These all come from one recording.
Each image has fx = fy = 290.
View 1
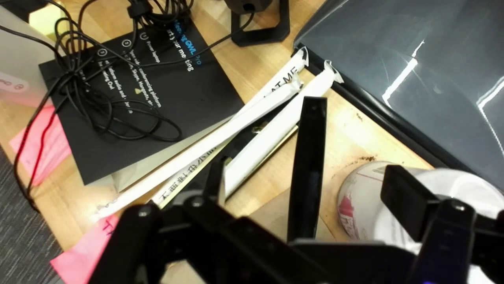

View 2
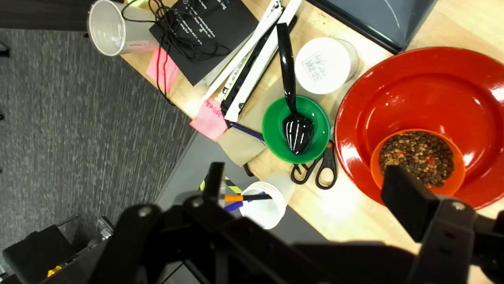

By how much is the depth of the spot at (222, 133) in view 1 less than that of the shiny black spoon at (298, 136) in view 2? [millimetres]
231
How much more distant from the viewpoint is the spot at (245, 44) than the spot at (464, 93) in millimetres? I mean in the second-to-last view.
64
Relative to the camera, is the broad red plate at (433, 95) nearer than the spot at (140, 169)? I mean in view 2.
yes
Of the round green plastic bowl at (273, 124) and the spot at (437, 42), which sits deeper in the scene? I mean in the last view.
round green plastic bowl at (273, 124)
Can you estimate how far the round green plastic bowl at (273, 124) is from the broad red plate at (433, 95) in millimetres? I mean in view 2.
254
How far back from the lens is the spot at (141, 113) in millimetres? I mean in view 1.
291
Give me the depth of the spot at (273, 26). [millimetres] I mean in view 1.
314
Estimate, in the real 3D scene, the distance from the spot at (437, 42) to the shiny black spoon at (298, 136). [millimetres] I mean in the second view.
243
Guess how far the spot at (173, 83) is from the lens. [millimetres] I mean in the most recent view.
639
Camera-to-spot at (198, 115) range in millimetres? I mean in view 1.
295
